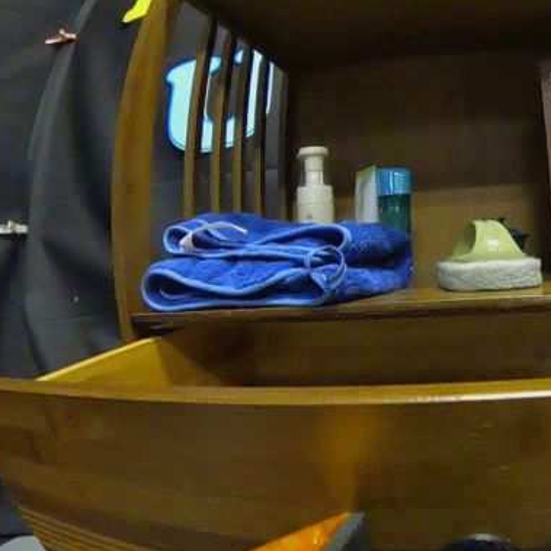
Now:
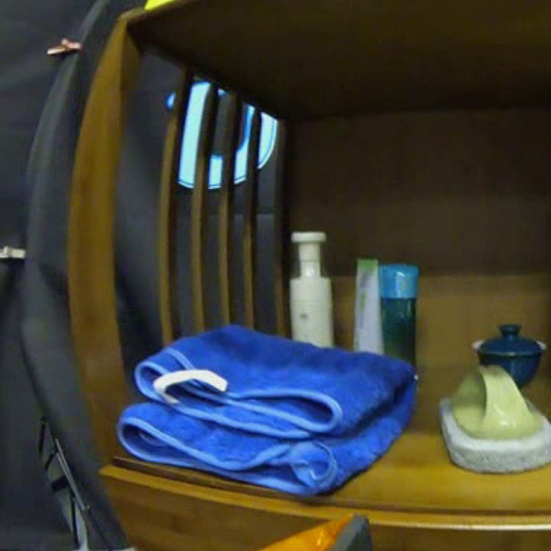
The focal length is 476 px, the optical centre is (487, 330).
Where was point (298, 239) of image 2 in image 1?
[304, 153]
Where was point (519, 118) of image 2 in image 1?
[494, 58]
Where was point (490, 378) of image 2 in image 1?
[479, 222]
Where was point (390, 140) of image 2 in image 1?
[381, 81]
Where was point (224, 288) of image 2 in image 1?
[238, 210]
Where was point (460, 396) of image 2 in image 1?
[452, 253]
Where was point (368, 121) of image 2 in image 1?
[361, 67]
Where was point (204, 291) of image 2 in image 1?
[221, 193]
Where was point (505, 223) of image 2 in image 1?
[486, 144]
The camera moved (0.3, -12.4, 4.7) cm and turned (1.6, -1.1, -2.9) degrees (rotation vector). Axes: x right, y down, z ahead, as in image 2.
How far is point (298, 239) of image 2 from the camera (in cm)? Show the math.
Same point in image 1: (304, 153)
Lens distortion: too large to triangulate
Depth ≈ 45.2 cm
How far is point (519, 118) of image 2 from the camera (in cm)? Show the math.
Same point in image 1: (494, 58)
Lens distortion: too large to triangulate
Depth ≈ 53.8 cm
